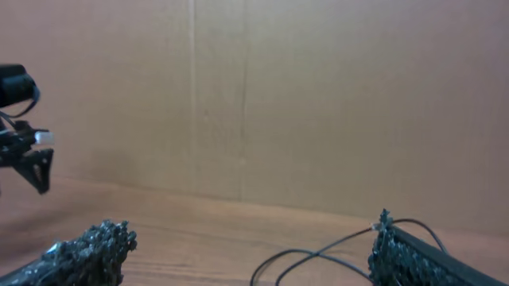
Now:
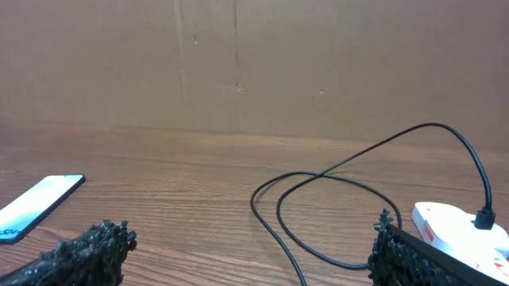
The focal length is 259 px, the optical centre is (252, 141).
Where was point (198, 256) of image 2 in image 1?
out of view
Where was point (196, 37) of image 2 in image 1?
[207, 115]
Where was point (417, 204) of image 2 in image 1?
out of view
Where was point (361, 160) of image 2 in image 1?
[354, 239]
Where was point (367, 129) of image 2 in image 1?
[359, 206]
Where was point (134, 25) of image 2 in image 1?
[153, 100]
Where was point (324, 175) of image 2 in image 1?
[319, 254]
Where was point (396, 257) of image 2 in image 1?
on the gripper
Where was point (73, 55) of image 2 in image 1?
[95, 120]
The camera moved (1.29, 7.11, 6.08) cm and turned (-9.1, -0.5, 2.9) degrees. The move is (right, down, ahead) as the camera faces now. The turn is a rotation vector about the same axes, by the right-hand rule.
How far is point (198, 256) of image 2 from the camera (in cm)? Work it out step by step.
In image 1: out of view, so can't triangulate
Depth: about 31.7 cm
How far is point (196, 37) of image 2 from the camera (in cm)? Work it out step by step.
In image 1: (207, 115)
Lens distortion: small
Without the rotation = (207, 115) rotated by (9.1, 0.5, -2.9) degrees = (206, 75)
Parallax in y = 75 - 37 = 38 px
Pixels from centre = 75 - 141 = -66 px
Depth = (focal length * move down - pixels from centre * move ahead) / parallax = (259 * 7.11 - (-66) * 6.08) / 38 = (1841.49 - (-401.28)) / 38 = 2242.77 / 38 = 59.0 cm
